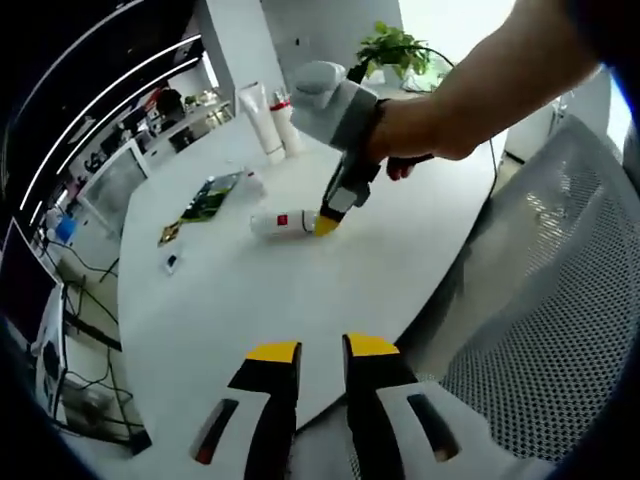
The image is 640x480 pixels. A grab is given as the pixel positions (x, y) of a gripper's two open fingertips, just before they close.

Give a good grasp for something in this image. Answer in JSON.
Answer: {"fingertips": [[244, 190], [262, 176]]}

